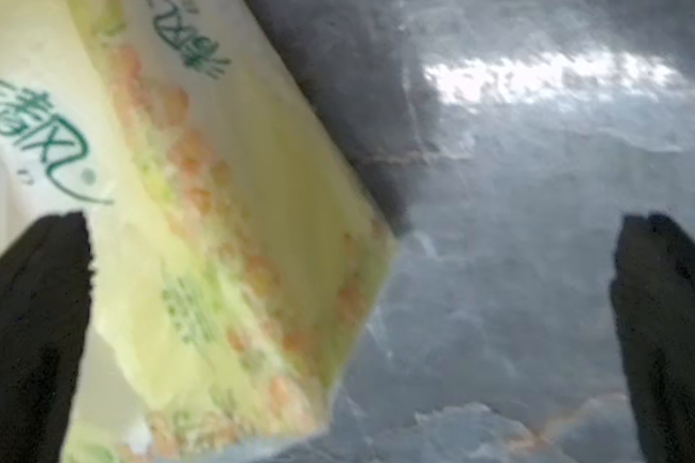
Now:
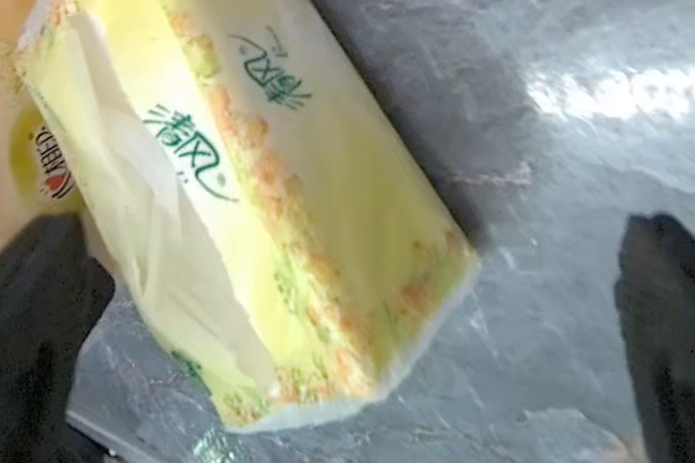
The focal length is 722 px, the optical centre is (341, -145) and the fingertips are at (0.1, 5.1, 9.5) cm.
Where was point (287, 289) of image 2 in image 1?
[183, 310]
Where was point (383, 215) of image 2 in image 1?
[314, 205]
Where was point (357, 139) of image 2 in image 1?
[280, 115]
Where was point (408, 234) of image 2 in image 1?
[338, 225]
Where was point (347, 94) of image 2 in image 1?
[263, 62]
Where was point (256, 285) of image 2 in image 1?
[131, 310]
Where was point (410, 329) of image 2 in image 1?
[348, 339]
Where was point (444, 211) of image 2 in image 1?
[367, 196]
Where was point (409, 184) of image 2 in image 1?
[333, 167]
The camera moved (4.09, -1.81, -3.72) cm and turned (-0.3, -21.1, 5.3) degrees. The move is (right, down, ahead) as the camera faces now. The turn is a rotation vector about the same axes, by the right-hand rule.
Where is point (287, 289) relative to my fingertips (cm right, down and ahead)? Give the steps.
Match in image 1: (183, 310)
Lens distortion: small
Without the rotation = (183, 310) rotated by (0.3, 21.1, -5.3) degrees = (494, 304)
Shift in x = 494 - 287 = 207 px
Pixels from centre = 494 - 341 = 153 px
Depth = (focal length * move right - pixels from centre * move ahead) / shift = (722 * 4.09 - 153 * (-3.72)) / 207 = (2952.98 - (-569.16)) / 207 = 3522.14 / 207 = 17.0 cm
Right of the camera ~ -1.3 cm
Down from the camera ~ 9.5 cm
From the fingertips = (right, down, depth) - fingertips = (-1.3, 9.5, 17.0) - (0.1, 5.1, 9.5) = (-1.4, 4.4, 7.5) cm
Would the fingertips close on that exact spot? no
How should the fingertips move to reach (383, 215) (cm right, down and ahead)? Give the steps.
Match in image 1: (314, 205)
Lens distortion: small
Without the rotation = (314, 205) rotated by (0.3, 21.1, -5.3) degrees = (624, 211)
Shift in x = 624 - 383 = 241 px
Pixels from centre = 624 - 341 = 283 px
Depth = (focal length * move right - pixels from centre * move ahead) / shift = (722 * 4.09 - 283 * (-3.72)) / 241 = (2952.98 - (-1052.76)) / 241 = 4005.74 / 241 = 16.6 cm
Right of the camera ~ 1.0 cm
Down from the camera ~ 7.7 cm
From the fingertips = (right, down, depth) - fingertips = (1.0, 7.7, 16.6) - (0.1, 5.1, 9.5) = (0.9, 2.6, 7.1) cm
Would the fingertips close on that exact spot? no
